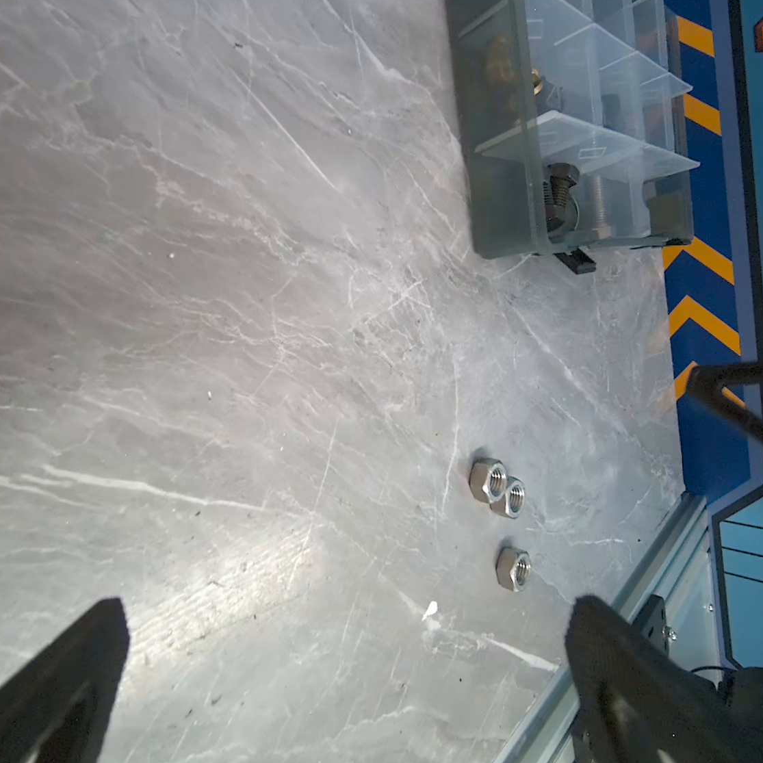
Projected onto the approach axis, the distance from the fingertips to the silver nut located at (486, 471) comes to 16.2 centimeters.
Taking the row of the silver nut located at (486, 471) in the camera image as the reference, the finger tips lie below it.
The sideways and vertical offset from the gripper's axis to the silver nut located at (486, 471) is 8.3 centimeters to the right and 9.5 centimeters down.
